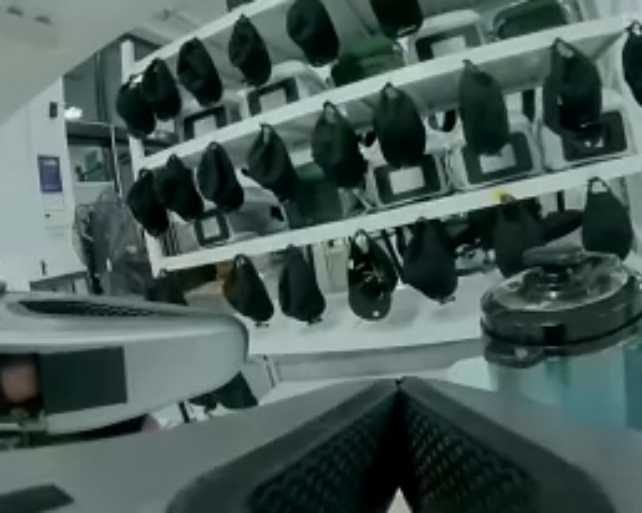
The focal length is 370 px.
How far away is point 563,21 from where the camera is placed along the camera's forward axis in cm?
97.5

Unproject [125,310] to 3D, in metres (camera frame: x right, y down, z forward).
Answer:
(-0.076, 0.022, 0.145)

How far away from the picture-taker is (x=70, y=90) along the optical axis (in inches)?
179.51

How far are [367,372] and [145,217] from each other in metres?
1.310

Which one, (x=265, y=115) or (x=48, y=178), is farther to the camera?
(x=48, y=178)

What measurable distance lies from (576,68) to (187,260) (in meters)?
1.483

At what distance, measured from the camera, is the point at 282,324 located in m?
1.458

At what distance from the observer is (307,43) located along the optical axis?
1.071 m

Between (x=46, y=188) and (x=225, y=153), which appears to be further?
(x=46, y=188)

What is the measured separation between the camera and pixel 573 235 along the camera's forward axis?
1.711 m

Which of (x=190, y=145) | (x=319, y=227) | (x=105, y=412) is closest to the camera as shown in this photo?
(x=105, y=412)

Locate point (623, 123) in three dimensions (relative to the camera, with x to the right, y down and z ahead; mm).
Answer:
(976, -412, 922)

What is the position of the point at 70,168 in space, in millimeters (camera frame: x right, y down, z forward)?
(-3208, -1003, 4412)

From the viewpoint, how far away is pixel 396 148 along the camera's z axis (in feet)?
3.366

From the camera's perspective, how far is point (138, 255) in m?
1.823

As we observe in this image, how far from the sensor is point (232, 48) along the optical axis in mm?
1169

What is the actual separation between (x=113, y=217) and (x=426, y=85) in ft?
5.415

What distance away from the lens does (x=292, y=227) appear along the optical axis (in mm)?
1447

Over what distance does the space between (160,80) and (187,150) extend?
29.8 cm

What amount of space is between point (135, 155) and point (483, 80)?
137.6 centimetres

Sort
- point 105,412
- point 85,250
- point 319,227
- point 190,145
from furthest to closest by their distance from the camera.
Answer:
point 85,250 > point 190,145 > point 319,227 > point 105,412

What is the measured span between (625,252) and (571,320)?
0.704 metres

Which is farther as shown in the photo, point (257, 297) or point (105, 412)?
point (257, 297)
